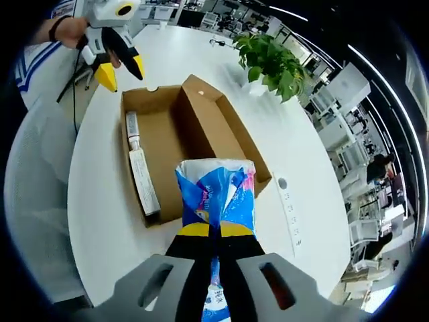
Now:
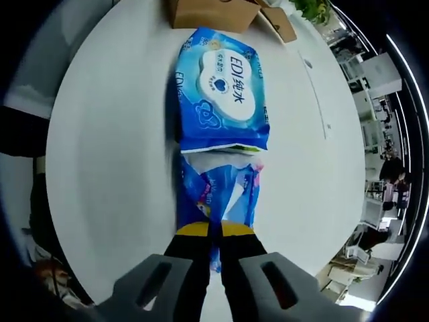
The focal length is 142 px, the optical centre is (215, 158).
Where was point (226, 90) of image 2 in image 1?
[211, 301]
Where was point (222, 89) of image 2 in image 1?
[209, 302]
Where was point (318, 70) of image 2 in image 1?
[293, 180]
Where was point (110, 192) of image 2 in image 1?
out of view
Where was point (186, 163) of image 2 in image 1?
moved
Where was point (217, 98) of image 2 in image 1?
[207, 307]
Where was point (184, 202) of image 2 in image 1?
moved
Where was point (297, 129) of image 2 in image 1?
hidden
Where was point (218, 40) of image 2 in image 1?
hidden
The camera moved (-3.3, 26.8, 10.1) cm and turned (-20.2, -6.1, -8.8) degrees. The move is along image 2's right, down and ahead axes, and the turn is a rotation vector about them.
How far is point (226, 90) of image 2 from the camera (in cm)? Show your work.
Match in image 1: (211, 301)
Lens distortion: too large to triangulate
Depth by eye ≈ 14.3 cm
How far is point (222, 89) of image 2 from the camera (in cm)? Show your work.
Match in image 1: (209, 302)
Lens distortion: too large to triangulate
Depth by eye ≈ 14.1 cm
